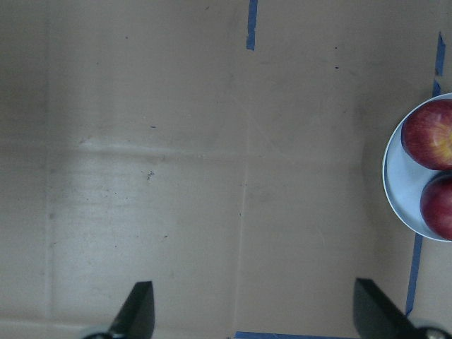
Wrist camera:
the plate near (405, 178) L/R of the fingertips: right
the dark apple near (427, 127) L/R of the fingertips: right
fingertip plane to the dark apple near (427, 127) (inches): 8
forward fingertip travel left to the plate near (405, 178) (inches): 10
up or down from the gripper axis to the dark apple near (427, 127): up
